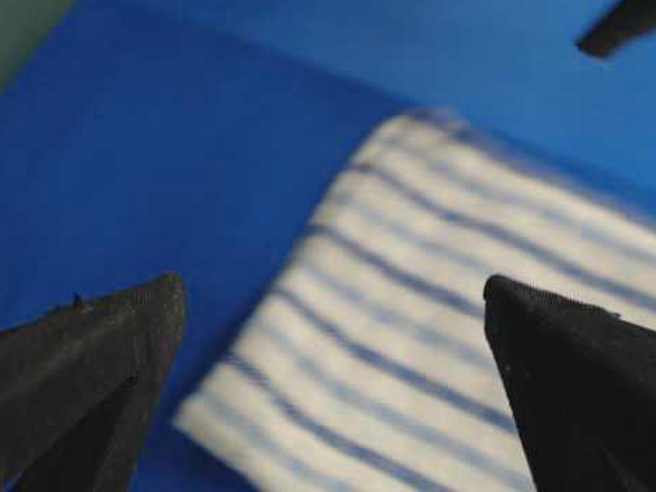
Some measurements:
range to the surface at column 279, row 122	31.0 centimeters
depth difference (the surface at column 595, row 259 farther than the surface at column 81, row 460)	14.8 centimeters
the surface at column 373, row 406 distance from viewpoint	25.8 centimeters
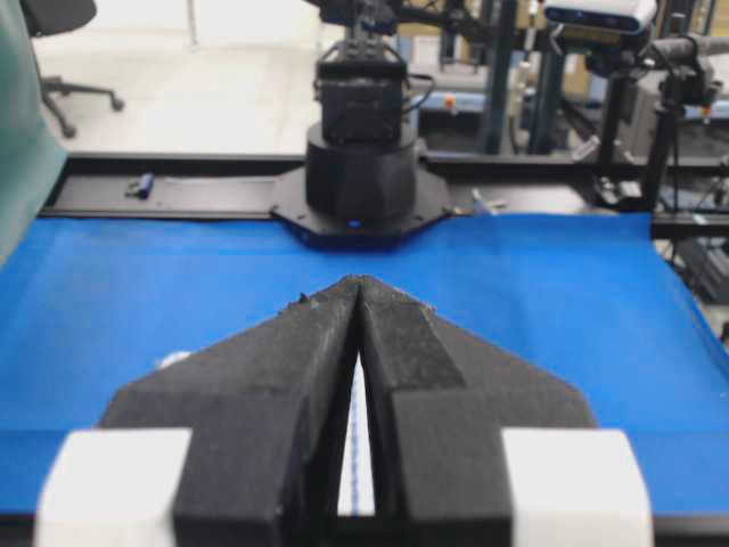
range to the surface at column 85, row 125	317.6 centimeters
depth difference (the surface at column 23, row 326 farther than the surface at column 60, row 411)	55.2 centimeters
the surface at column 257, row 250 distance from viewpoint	76.7 centimeters
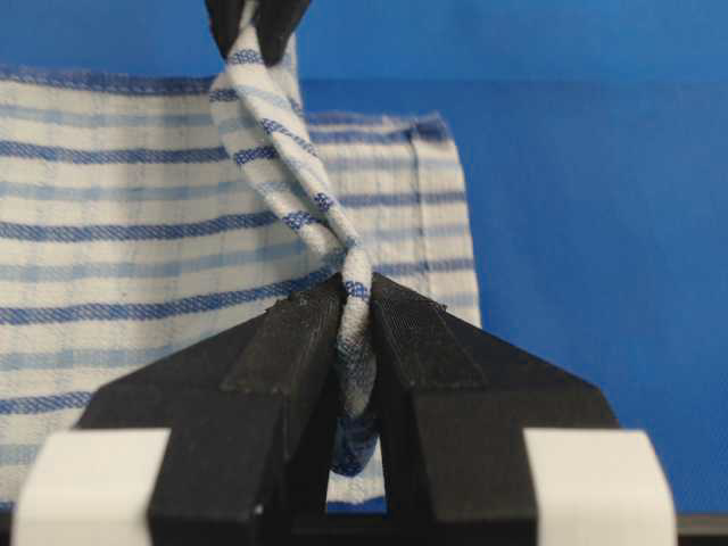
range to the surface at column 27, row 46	26.5 centimeters
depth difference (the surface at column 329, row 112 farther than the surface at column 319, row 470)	13.7 centimeters
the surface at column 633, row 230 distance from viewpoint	26.5 centimeters
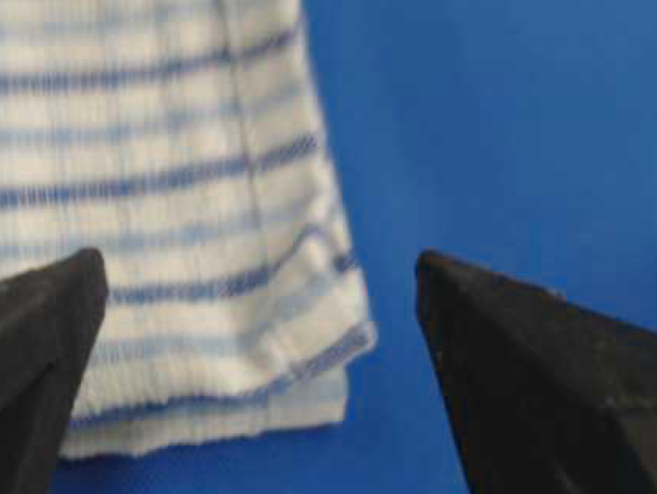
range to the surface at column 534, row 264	23.9 centimeters
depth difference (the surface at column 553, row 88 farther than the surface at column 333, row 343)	3.6 centimeters
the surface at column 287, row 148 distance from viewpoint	23.1 centimeters
